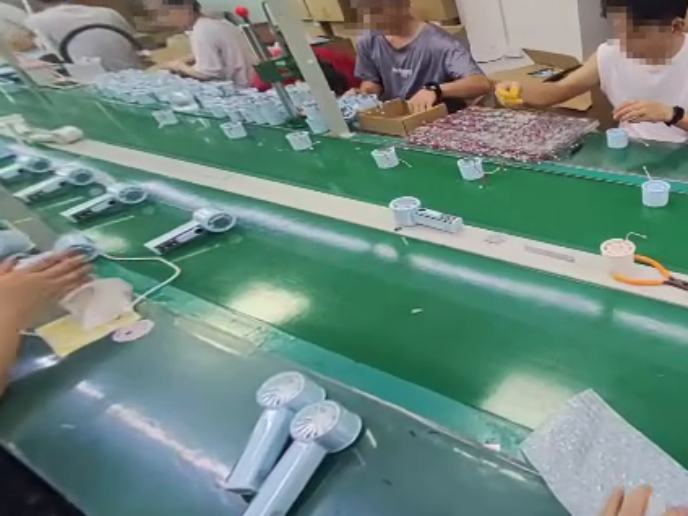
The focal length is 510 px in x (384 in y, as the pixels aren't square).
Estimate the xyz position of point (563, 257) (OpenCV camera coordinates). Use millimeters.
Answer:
(357, 10, 851)

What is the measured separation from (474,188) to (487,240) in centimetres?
27.7

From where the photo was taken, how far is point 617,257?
0.763 meters

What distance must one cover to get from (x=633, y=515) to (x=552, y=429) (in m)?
0.177

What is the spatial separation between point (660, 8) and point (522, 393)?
46.00 inches

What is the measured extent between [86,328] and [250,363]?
0.312 m

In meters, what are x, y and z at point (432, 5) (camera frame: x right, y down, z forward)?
(0.541, -2.506, 3.720)

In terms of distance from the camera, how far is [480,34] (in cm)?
368.9

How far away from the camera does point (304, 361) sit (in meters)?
0.880

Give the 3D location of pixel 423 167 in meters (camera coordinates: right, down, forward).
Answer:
(0.176, -0.296, 1.325)

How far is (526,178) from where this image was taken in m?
1.168

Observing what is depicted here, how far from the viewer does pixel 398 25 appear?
1895mm

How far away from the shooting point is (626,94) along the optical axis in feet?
4.121

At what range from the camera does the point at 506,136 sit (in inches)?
51.77

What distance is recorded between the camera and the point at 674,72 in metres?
1.105

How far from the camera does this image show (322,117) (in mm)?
1725
